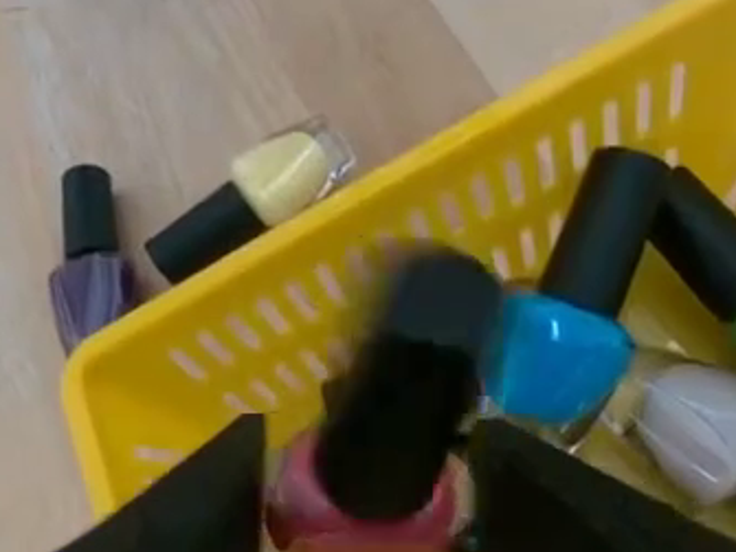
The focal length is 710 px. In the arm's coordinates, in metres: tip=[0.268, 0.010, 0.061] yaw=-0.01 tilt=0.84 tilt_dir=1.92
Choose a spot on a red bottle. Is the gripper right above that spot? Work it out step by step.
Red bottle: pixel (357, 533)
Spot straight below the gripper: (365, 440)
Error right in the image ≈ 0.002 m
Error up in the image ≈ -0.016 m
Image right, in the arm's axes = (cos(yaw), sin(yaw)) = (cos(-0.01), sin(-0.01)) = (1.000, -0.010)
Image up, in the arm's axes = (-sin(yaw), cos(yaw)) = (0.010, 1.000)
Move = error right * image right + error up * image up = 0.002 * (1.000, -0.010) + (-0.016) * (0.010, 1.000) = (0.002, -0.016) m
New position = tip + move = (0.268, 0.010) + (0.002, -0.016) = (0.270, -0.006) m
Length of the move = sqrt(0.002^2 + (-0.016)^2) = 0.016 m
Lined up (within 0.02 m)? 0.016 < 0.02, so yes
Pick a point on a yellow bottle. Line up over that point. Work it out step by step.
Yellow bottle: pixel (258, 190)
Spot straight below the gripper: (365, 440)
Error right in the image ≈ -0.039 m
Error up in the image ≈ 0.082 m
Image right, in the arm's axes = (cos(yaw), sin(yaw)) = (cos(-0.01), sin(-0.01)) = (1.000, -0.010)
Image up, in the arm's axes = (-sin(yaw), cos(yaw)) = (0.010, 1.000)
Move = error right * image right + error up * image up = -0.039 * (1.000, -0.010) + 0.082 * (0.010, 1.000) = (-0.038, 0.082) m
New position = tip + move = (0.268, 0.010) + (-0.038, 0.082) = (0.230, 0.092) m
Length of the move = sqrt((-0.038)^2 + 0.082^2) = 0.090 m
Already lined up (within 0.02 m)? 0.090 >= 0.02, so no
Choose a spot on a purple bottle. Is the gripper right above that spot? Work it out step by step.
Purple bottle: pixel (93, 269)
Spot straight below the gripper: (365, 440)
Error right in the image ≈ -0.089 m
Error up in the image ≈ 0.065 m
Image right, in the arm's axes = (cos(yaw), sin(yaw)) = (cos(-0.01), sin(-0.01)) = (1.000, -0.010)
Image up, in the arm's axes = (-sin(yaw), cos(yaw)) = (0.010, 1.000)
Move = error right * image right + error up * image up = -0.089 * (1.000, -0.010) + 0.065 * (0.010, 1.000) = (-0.088, 0.066) m
New position = tip + move = (0.268, 0.010) + (-0.088, 0.066) = (0.180, 0.076) m
Length of the move = sqrt((-0.088)^2 + 0.066^2) = 0.110 m
Lined up (within 0.02 m)? 0.110 >= 0.02, so no
